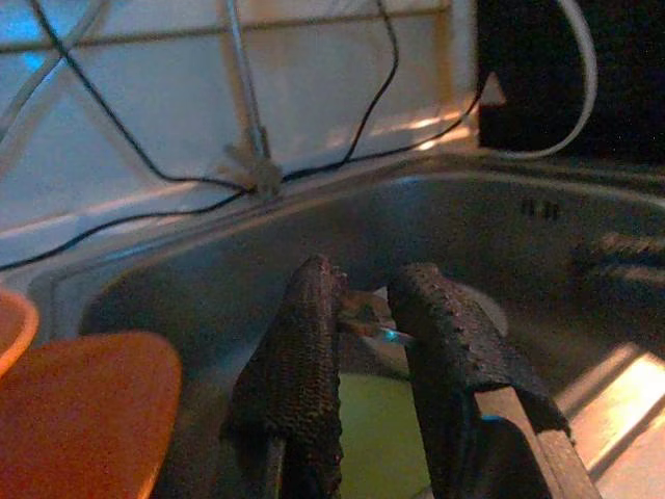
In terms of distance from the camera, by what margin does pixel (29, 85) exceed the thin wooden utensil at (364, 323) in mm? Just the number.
304

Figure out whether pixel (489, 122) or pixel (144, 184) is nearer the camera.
pixel (144, 184)

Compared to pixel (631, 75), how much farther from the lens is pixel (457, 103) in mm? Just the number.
276

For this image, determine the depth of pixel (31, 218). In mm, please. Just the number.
436

